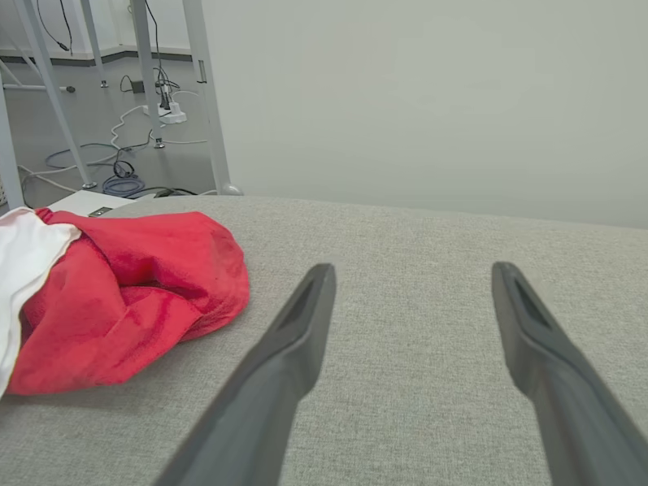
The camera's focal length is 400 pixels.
### Which has the larger depth value, pixel column 189, row 171 or pixel column 6, row 21? Answer in a sentence.
Depth comparison of pixel column 189, row 171 and pixel column 6, row 21: the farther is pixel column 6, row 21.

### Compared with pixel column 480, row 195, is pixel column 26, row 247 farther from the camera? True or false?
false

### What's the distance from my viewpoint to pixel column 583, row 128? Answer in a sentence.
Seen from the camera, pixel column 583, row 128 lies at a depth of 55.1 centimetres.

### Work out how far pixel column 615, row 123 is from the camera's viewpoint. Answer in a sentence.
The camera sees pixel column 615, row 123 at a depth of 53.4 centimetres.

### How far is pixel column 443, row 66 from me, looking through this camera? Answer in a sentence.
Pixel column 443, row 66 is at a depth of 56.0 centimetres.

